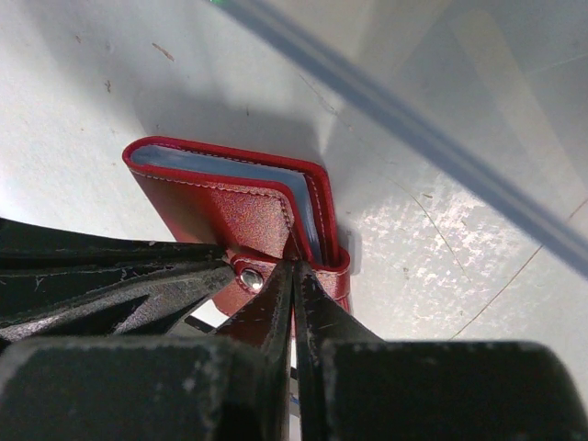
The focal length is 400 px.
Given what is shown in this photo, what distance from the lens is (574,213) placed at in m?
0.10

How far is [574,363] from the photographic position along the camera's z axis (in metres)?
0.14

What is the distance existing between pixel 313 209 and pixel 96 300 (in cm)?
7.5

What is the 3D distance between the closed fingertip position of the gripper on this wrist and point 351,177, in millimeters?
45

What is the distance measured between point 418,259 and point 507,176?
0.156 feet

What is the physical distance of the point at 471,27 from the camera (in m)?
0.08

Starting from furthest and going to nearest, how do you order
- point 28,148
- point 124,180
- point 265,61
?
1. point 28,148
2. point 124,180
3. point 265,61

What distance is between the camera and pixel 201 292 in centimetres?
15.7

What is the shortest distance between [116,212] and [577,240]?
21.9 cm

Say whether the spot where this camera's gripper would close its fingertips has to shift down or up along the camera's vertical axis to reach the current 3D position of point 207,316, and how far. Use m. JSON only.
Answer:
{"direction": "down", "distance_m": 0.056}

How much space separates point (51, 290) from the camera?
0.372 feet

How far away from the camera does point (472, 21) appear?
7.5cm

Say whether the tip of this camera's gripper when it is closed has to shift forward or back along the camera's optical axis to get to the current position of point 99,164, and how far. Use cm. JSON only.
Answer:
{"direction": "forward", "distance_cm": 4.3}

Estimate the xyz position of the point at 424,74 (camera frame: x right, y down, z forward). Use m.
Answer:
(0.029, -0.032, 0.087)

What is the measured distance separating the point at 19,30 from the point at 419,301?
18.0 cm

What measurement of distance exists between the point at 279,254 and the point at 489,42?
0.10 meters

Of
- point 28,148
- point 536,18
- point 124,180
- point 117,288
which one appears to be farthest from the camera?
point 28,148

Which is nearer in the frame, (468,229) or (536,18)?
(536,18)

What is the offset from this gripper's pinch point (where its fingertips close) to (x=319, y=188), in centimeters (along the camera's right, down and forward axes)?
(0.8, -2.8, -2.2)

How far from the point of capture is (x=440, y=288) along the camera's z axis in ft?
0.47

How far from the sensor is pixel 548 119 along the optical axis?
8.2cm

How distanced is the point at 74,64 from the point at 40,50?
1.6 cm

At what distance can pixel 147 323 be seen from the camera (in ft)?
0.49

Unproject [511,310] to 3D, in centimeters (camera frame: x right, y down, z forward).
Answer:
(7.5, 3.1, 13.5)

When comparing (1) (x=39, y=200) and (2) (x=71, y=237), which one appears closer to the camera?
(2) (x=71, y=237)

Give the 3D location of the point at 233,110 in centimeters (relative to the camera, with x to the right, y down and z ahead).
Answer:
(-1.9, -3.4, 12.3)

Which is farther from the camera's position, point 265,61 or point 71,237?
point 71,237
